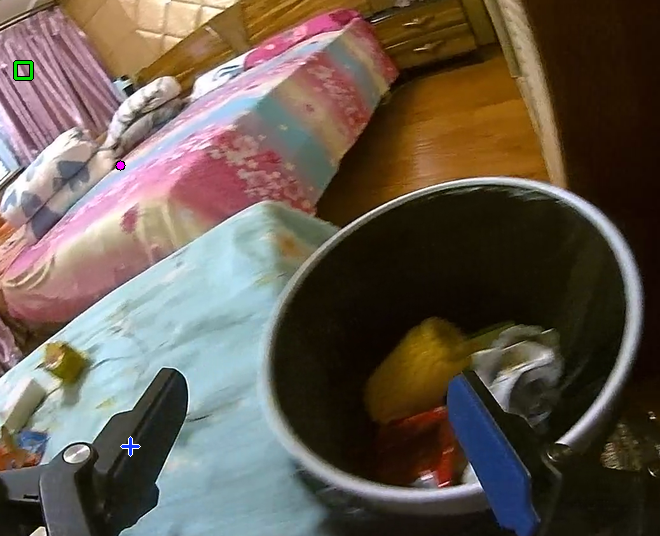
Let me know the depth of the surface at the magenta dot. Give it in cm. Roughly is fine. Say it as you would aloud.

one hundred forty-three centimetres

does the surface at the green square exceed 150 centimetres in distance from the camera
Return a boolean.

true

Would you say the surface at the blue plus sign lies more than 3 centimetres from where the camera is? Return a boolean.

true

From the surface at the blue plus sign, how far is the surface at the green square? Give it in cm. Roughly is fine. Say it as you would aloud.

three hundred thirty-one centimetres

